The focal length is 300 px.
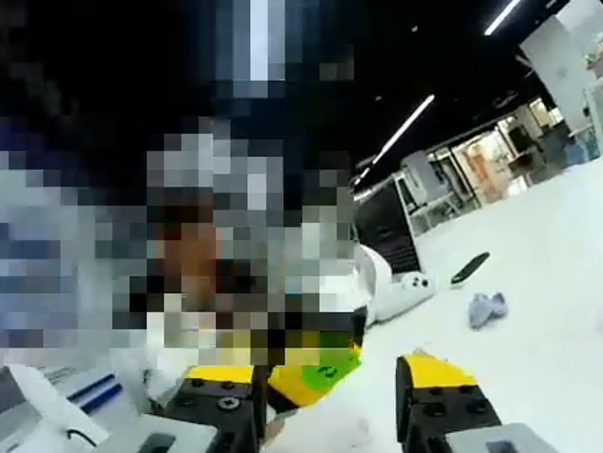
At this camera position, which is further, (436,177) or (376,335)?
(436,177)

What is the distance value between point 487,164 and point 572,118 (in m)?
1.79

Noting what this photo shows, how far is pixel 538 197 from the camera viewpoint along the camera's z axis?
72.7 centimetres

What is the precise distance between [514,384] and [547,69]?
5.38 meters

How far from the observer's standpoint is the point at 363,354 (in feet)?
1.54

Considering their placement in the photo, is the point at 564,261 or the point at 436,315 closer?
the point at 564,261

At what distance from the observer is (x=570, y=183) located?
0.62 m

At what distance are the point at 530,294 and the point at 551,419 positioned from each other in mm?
229

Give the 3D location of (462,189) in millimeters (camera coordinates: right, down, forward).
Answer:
(2719, -622, 4604)

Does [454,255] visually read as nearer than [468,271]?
No

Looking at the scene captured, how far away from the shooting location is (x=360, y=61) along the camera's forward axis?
296.2 cm

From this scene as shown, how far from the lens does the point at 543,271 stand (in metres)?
0.33

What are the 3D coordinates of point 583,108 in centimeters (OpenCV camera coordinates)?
(414.5, -174.2, 277.9)

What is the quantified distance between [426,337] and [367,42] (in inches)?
123.02

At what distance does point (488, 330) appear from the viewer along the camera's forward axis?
304 mm

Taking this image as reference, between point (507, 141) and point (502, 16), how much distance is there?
2.48 meters

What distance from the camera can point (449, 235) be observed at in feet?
3.50

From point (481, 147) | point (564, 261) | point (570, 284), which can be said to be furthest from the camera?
point (481, 147)

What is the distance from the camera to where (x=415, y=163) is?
15.985 ft

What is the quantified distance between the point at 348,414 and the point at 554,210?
637 millimetres

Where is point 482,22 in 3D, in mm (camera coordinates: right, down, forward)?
(2208, -2581, 2660)

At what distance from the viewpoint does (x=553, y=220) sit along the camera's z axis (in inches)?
18.88

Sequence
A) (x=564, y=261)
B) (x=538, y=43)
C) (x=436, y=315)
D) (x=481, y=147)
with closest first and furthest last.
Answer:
1. (x=564, y=261)
2. (x=436, y=315)
3. (x=538, y=43)
4. (x=481, y=147)
